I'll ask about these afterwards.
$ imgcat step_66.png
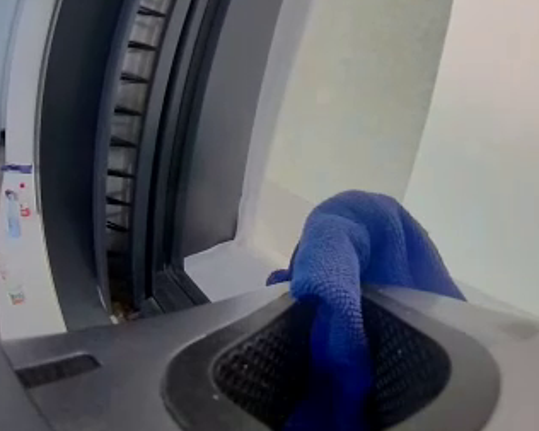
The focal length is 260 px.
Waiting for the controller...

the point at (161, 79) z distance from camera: 0.104 m
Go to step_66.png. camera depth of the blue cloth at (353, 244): 0.097 m
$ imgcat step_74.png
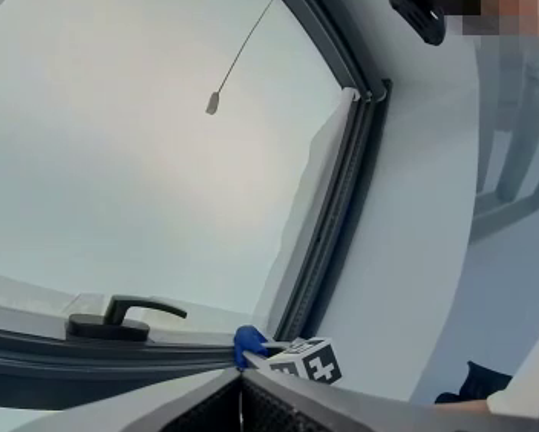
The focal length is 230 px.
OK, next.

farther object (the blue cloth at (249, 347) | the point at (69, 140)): the blue cloth at (249, 347)
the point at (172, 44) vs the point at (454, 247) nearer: the point at (172, 44)
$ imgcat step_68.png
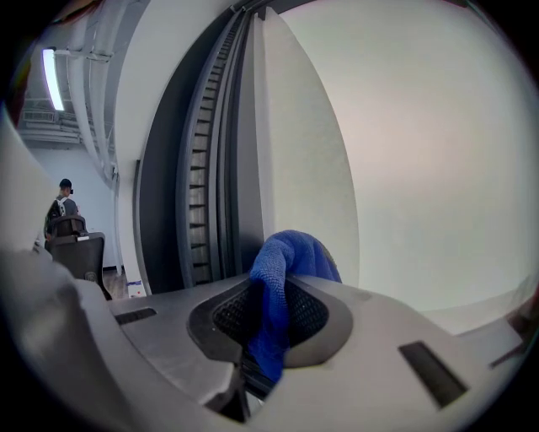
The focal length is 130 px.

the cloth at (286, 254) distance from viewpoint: 0.099 m
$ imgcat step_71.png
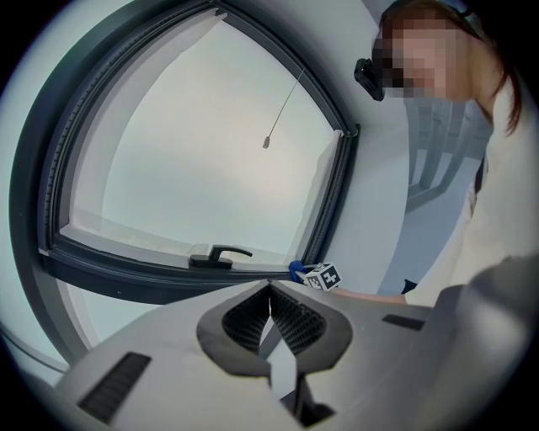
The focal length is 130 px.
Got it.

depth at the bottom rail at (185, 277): 0.245 m
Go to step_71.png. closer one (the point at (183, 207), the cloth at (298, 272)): the point at (183, 207)
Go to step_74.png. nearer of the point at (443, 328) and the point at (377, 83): the point at (443, 328)
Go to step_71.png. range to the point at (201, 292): 0.260 m
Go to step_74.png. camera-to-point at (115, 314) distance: 0.253 m
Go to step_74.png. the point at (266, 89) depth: 0.454 m
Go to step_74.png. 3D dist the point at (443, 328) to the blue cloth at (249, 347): 0.394 m
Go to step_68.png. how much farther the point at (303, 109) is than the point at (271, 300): 0.038 m
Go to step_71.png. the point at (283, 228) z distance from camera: 0.491 m
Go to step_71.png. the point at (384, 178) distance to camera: 0.417 m
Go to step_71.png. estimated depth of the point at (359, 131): 0.535 m
